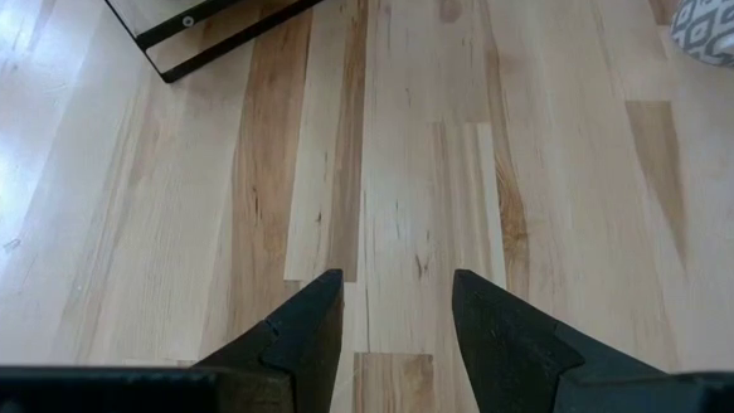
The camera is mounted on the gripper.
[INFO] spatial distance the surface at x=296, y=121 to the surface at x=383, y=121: 0.061 m
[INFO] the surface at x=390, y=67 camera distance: 0.303 m
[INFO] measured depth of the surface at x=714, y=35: 0.281 m
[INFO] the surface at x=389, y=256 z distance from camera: 0.245 m
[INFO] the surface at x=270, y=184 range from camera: 0.268 m
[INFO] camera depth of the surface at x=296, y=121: 0.288 m
